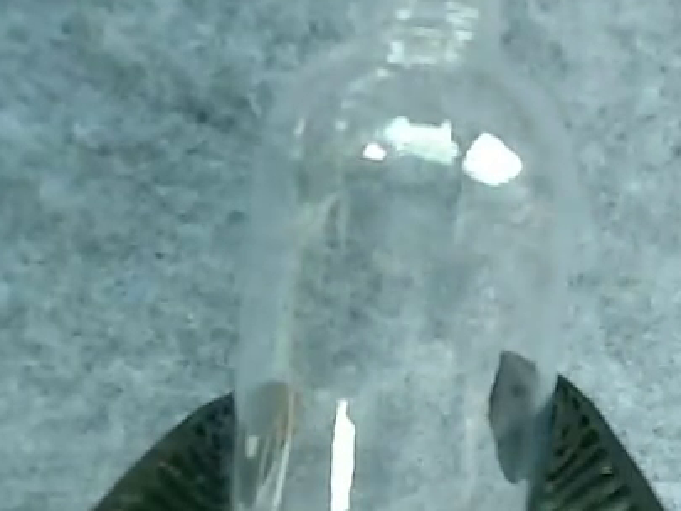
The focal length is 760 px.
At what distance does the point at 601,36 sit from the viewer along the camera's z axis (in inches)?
4.64

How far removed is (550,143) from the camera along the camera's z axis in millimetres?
120

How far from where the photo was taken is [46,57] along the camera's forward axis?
0.109 m

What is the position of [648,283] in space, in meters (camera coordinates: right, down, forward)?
(0.054, 0.005, 0.129)

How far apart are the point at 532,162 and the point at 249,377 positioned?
0.055m

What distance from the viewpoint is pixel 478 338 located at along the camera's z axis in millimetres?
117

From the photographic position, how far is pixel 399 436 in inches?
4.66

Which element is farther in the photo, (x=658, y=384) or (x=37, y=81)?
(x=658, y=384)

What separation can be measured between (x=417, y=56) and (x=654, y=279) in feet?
0.190

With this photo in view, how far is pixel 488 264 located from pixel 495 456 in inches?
1.25

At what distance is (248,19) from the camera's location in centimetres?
11.1

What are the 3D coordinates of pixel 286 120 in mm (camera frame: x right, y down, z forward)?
(-8, -20, 115)

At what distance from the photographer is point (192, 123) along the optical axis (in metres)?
0.113

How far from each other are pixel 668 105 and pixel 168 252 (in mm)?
84

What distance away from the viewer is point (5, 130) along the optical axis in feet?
0.363

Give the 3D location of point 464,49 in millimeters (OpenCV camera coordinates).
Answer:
(19, -31, 114)

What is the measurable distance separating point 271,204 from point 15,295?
3.9 centimetres

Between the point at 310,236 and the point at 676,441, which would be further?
the point at 676,441

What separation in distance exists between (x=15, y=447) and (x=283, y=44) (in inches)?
2.86

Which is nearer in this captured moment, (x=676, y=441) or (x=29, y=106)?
(x=29, y=106)

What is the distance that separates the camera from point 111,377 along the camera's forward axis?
0.396 feet
